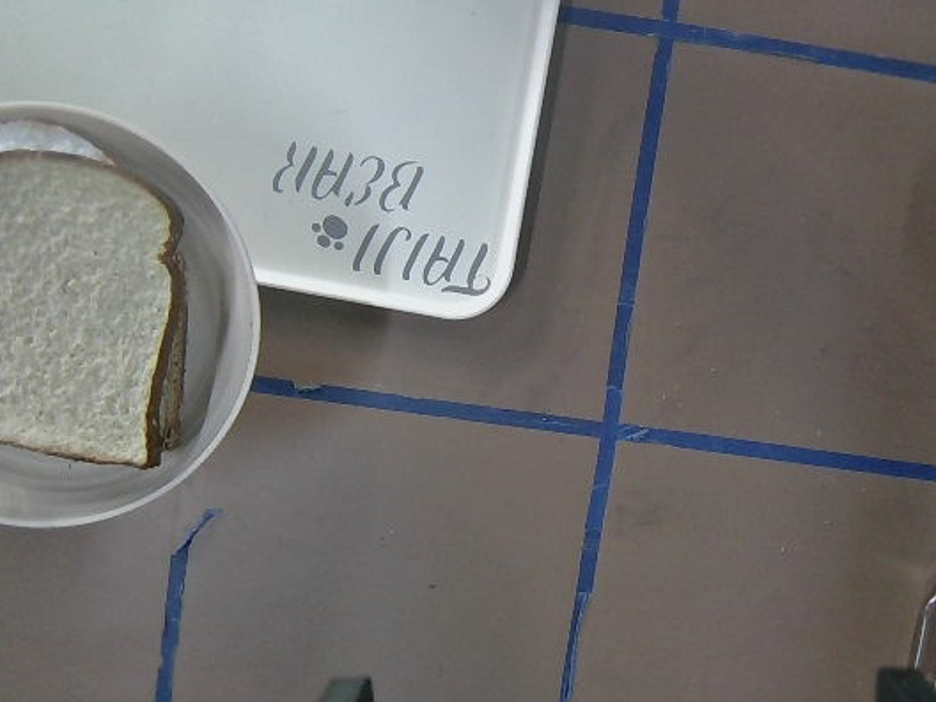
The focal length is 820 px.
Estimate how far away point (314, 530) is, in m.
0.49
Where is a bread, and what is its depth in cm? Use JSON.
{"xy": [87, 312], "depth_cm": 34.7}
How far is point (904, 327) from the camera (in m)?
0.50
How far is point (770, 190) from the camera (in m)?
0.49
